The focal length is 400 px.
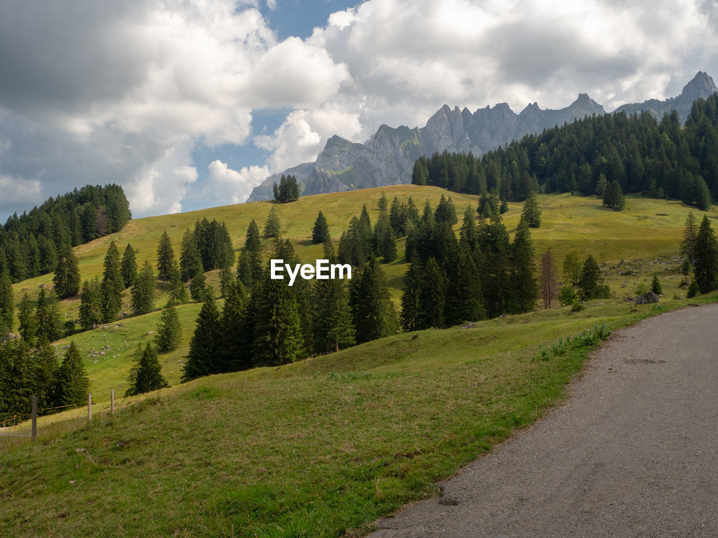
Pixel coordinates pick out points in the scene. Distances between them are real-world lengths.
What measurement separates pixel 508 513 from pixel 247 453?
9.79 m

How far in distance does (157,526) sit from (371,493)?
5.89 m

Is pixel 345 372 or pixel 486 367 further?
pixel 345 372

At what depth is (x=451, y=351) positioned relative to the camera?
37.9 m

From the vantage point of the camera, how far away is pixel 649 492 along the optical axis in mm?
8695

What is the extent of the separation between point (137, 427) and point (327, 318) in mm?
45939

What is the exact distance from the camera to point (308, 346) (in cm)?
6600

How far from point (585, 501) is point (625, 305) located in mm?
42437

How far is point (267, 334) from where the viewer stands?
2250 inches

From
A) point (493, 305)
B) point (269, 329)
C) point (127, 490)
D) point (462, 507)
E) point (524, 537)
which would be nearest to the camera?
point (524, 537)

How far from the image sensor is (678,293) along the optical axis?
66875 millimetres

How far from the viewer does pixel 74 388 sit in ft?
201

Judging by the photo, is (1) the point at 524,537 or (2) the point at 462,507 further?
(2) the point at 462,507

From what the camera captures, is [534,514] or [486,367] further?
[486,367]

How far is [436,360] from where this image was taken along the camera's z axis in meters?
34.2

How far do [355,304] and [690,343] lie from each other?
54133 millimetres

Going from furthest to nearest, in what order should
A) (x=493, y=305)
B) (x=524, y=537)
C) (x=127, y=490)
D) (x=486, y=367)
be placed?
(x=493, y=305)
(x=486, y=367)
(x=127, y=490)
(x=524, y=537)

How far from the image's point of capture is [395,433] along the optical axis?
1491 cm

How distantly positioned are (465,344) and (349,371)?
37.8ft

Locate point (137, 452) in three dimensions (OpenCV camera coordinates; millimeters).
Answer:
(-9183, 7623, 16719)

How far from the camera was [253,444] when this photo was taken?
52.1ft

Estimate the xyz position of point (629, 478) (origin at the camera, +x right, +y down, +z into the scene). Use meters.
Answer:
(6.37, 4.94, 9.51)

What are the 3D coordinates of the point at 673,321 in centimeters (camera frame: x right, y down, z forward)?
(2231, 376, 2859)
